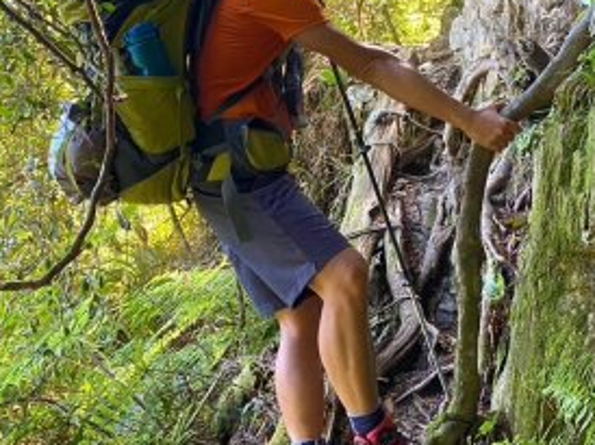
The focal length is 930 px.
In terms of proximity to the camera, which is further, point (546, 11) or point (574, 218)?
point (546, 11)

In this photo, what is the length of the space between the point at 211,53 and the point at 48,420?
8.07ft

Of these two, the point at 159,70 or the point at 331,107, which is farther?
the point at 331,107

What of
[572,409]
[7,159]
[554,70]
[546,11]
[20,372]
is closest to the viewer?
[572,409]

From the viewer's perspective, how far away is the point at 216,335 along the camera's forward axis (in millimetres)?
5038

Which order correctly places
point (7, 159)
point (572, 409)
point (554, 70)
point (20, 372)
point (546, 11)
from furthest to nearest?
point (7, 159)
point (20, 372)
point (546, 11)
point (554, 70)
point (572, 409)

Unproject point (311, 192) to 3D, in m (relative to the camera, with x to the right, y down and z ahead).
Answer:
(0.09, -0.18, 5.60)

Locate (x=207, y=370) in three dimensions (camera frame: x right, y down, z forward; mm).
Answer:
(-444, 736, 4771)

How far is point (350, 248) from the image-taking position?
120 inches

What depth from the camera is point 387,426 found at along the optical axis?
308 cm

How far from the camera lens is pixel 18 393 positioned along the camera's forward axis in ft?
15.9

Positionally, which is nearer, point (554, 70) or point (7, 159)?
point (554, 70)

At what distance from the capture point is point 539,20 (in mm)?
3951

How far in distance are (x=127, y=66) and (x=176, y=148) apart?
11.6 inches

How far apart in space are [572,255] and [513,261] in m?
0.73

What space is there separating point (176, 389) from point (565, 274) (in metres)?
2.63

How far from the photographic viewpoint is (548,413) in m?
2.57

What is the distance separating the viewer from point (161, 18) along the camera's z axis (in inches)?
113

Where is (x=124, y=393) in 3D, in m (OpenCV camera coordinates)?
(-0.83, 0.83, 4.68)

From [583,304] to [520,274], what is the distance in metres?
0.30

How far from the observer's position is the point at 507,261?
3253 mm

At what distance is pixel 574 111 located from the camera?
8.89 ft

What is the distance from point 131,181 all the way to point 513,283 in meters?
1.33
